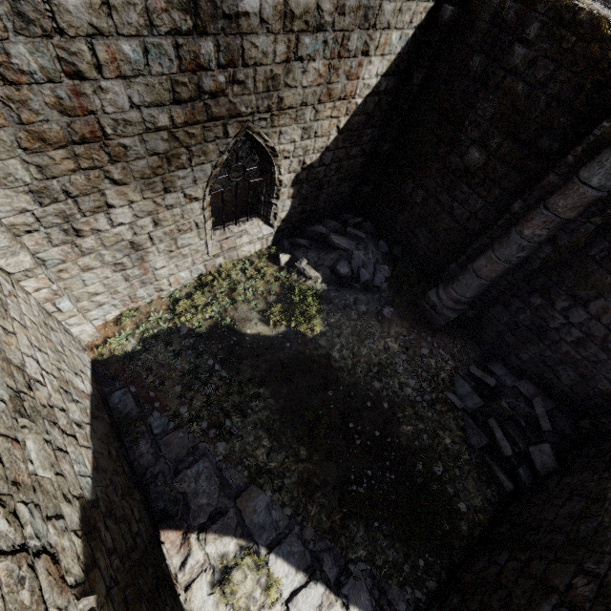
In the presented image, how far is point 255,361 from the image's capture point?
7738mm

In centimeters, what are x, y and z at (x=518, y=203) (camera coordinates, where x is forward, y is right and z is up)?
(644, 450, 214)

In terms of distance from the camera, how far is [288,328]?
8.30m

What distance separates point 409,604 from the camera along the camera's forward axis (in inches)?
236

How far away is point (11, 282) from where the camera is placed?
4824mm

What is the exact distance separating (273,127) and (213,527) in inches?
314

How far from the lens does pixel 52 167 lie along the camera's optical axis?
4355 mm

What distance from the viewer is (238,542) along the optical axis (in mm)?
5906

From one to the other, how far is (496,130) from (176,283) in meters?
8.24

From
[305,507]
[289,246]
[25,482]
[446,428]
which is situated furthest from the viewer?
[289,246]

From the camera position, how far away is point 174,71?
4.28m

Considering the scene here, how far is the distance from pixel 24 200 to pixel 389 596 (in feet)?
30.7

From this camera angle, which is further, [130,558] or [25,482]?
[130,558]

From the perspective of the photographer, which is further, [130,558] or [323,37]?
[323,37]

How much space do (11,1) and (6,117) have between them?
118 cm

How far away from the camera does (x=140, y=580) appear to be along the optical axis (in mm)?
4016

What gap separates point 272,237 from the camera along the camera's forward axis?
9.27 m

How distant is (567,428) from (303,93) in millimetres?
9776

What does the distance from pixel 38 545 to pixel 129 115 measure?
501 centimetres

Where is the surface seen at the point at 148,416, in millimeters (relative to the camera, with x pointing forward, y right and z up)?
(6730, -3460, -2450)

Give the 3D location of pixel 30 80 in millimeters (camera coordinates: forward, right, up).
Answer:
(3529, -3182, 2597)

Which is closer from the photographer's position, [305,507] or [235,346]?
[305,507]

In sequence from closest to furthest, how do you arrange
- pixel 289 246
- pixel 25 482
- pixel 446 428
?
pixel 25 482 < pixel 446 428 < pixel 289 246
